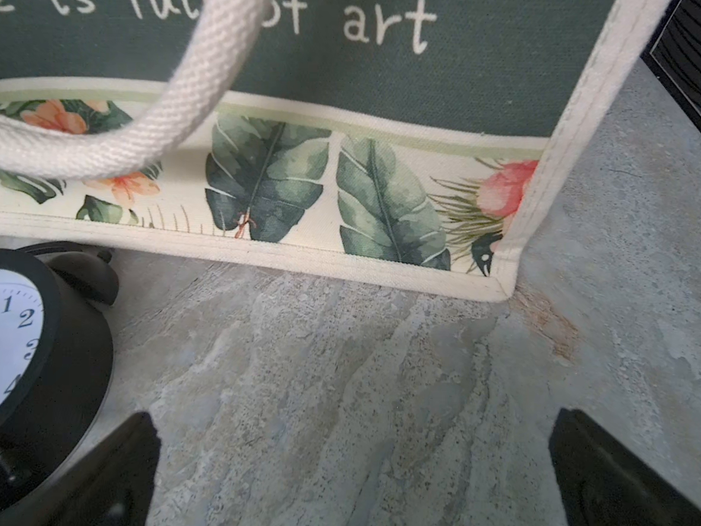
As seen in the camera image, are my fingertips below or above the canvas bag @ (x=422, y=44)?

below

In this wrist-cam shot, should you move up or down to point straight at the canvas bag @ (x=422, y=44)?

up

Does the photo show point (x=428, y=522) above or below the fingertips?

below

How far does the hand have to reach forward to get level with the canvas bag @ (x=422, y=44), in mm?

66

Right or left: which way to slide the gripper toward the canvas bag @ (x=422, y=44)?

right

